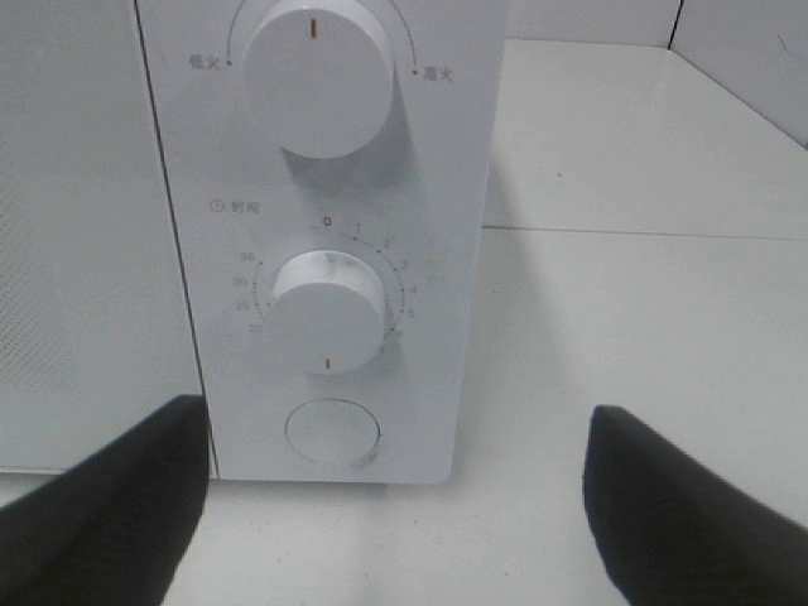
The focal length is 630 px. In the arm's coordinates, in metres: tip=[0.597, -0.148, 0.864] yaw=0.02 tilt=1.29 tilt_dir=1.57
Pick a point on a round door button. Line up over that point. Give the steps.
Round door button: pixel (331, 431)
Where the gripper would land: below the image
Error right in the image ≈ -0.020 m
Error up in the image ≈ 0.080 m
Image right, in the arm's axes = (cos(yaw), sin(yaw)) = (cos(0.02), sin(0.02)) = (1.000, 0.020)
Image up, in the arm's axes = (-sin(yaw), cos(yaw)) = (-0.020, 1.000)
Move = error right × image right + error up × image up = -0.020 × (1.000, 0.020) + 0.080 × (-0.020, 1.000) = (-0.022, 0.080) m
Goal = tip + move = (0.597, -0.148) + (-0.022, 0.080) = (0.575, -0.068) m
Distance to move = √((-0.022)² + 0.080²) = 0.083 m
Lined up before the move (within 0.02 m)? 0.083 ≥ 0.02, so no
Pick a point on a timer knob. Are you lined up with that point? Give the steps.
Timer knob: pixel (326, 309)
Where the gripper would land: below the image
Error right in the image ≈ -0.021 m
Error up in the image ≈ 0.068 m
Image right, in the arm's axes = (cos(yaw), sin(yaw)) = (cos(0.02), sin(0.02)) = (1.000, 0.020)
Image up, in the arm's axes = (-sin(yaw), cos(yaw)) = (-0.020, 1.000)
Move = error right × image right + error up × image up = -0.021 × (1.000, 0.020) + 0.068 × (-0.020, 1.000) = (-0.022, 0.068) m
Goal = tip + move = (0.597, -0.148) + (-0.022, 0.068) = (0.575, -0.080) m
Distance to move = √((-0.022)² + 0.068²) = 0.071 m
Lined up (within 0.02 m)? 0.071 ≥ 0.02, so no
